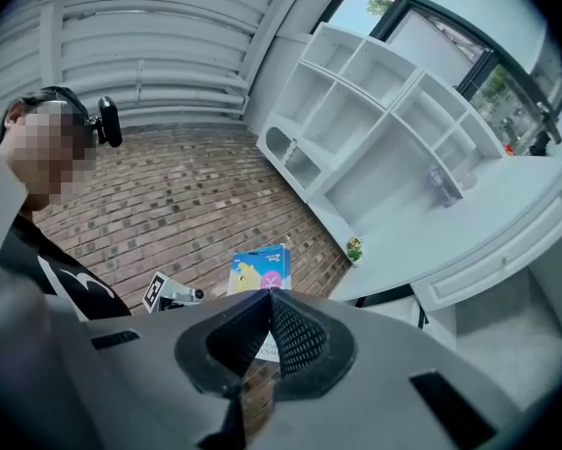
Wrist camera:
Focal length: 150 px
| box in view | Yes. |
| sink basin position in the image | Not found. |
